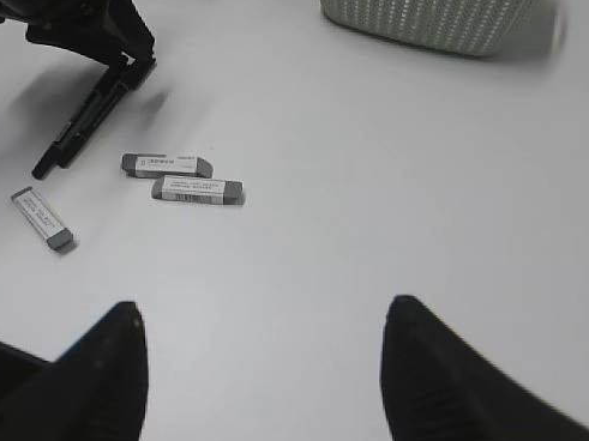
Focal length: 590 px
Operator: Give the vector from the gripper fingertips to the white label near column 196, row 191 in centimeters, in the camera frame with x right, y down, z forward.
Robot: (-5.3, -4.7, 28.2)
